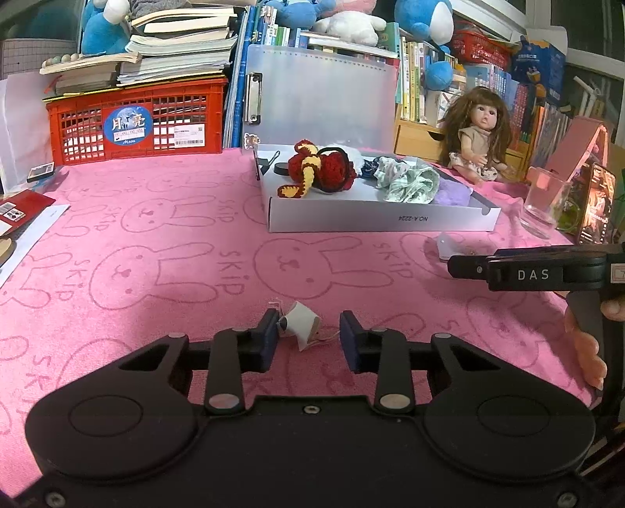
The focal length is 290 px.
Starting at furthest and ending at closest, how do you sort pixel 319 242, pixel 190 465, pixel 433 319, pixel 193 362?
pixel 319 242
pixel 433 319
pixel 193 362
pixel 190 465

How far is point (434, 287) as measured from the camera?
0.741 feet

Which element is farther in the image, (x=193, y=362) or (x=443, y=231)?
(x=443, y=231)

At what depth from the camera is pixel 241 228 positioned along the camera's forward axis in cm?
27.1

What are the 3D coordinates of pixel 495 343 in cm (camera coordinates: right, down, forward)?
(13.5, 7.1, 17.3)

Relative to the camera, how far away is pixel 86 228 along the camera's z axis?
23.8 cm

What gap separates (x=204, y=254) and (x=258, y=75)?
1.279ft

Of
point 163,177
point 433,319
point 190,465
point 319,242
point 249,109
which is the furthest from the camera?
point 249,109

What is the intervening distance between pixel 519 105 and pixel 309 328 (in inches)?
37.55

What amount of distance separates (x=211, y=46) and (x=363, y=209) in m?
0.41

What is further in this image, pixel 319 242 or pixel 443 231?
pixel 443 231

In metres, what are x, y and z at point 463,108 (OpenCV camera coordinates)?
(0.355, -0.322, 0.557)

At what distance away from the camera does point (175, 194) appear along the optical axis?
1.064 ft

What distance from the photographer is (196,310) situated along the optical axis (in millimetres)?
175

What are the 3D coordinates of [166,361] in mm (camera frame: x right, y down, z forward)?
(-41, 33, 72)

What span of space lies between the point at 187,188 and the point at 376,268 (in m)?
0.25

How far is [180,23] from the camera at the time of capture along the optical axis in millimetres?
359

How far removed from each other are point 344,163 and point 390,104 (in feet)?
1.05

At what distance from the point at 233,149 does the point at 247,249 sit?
1.204ft

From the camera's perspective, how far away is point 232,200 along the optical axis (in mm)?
324

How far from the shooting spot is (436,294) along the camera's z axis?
218mm

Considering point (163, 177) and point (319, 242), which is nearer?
point (319, 242)

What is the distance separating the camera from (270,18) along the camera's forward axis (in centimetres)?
42.3
